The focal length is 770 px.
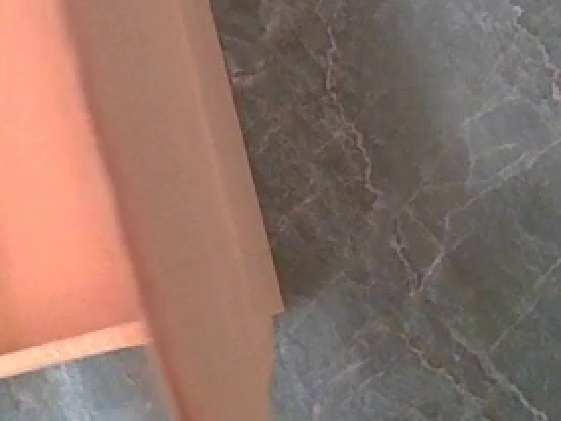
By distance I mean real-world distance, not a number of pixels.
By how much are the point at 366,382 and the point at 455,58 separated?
8.6 centimetres

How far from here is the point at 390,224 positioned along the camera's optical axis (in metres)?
0.201

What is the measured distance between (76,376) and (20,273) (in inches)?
1.36

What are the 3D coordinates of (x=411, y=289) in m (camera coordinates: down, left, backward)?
(0.020, -0.033, -0.199)

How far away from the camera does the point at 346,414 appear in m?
0.203

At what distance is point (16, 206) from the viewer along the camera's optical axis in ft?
0.742

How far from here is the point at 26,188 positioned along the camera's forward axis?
225 millimetres

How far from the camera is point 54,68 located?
8.80 inches

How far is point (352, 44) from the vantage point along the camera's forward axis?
0.667 ft

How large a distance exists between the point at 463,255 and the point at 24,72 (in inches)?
5.34

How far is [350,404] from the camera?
0.667 feet

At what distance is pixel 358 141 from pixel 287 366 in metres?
0.063

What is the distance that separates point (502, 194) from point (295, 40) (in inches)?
2.64

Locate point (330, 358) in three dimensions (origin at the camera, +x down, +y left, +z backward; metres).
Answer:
(0.039, -0.013, -0.205)

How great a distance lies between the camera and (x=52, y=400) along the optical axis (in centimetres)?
22.6

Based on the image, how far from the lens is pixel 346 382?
0.668 ft

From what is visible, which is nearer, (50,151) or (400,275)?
(400,275)

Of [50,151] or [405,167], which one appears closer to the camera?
[405,167]

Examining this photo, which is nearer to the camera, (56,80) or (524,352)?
(524,352)

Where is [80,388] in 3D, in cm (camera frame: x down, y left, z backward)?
(5.2, 5.9, -22.3)
